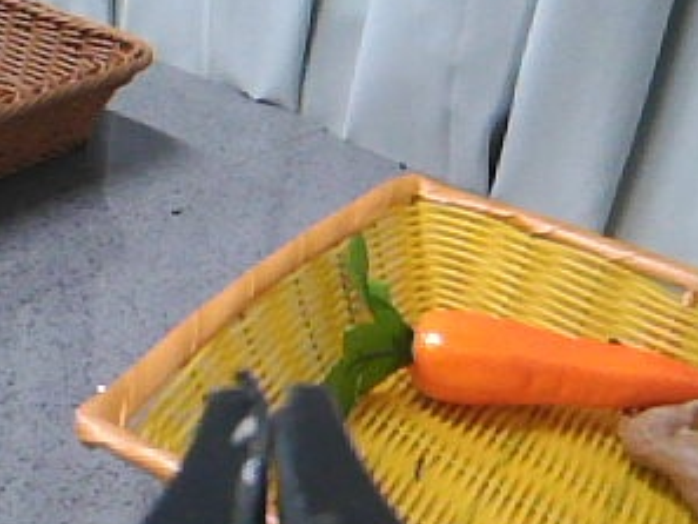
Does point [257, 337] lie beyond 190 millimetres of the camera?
yes

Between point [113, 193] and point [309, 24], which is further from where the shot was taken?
point [309, 24]

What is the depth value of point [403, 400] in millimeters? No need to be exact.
about 525 millimetres

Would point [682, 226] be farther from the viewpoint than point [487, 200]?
yes

